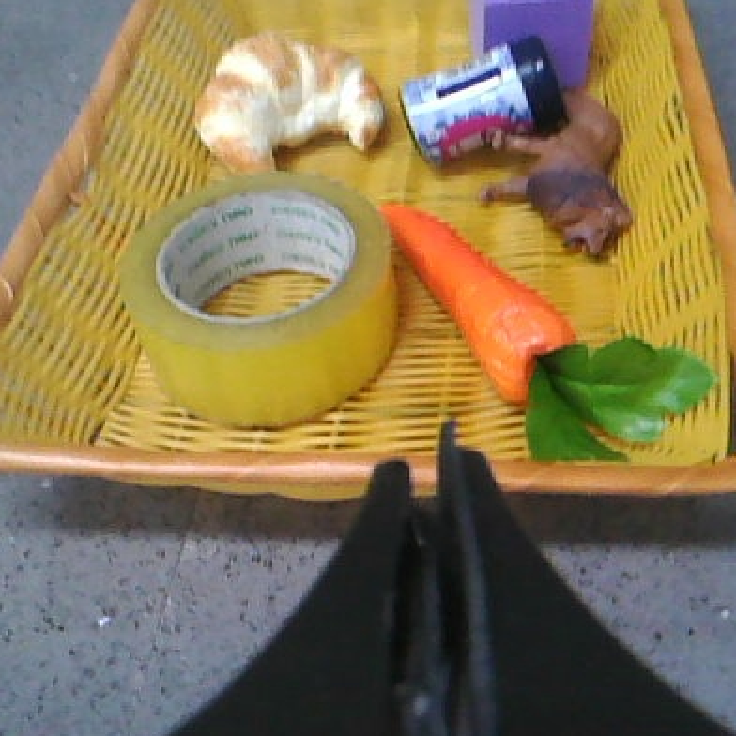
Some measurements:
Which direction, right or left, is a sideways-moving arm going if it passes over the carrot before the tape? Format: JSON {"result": "left"}
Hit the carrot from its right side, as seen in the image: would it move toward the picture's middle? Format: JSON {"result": "yes"}
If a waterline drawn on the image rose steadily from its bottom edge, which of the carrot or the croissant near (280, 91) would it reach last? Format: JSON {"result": "the croissant"}
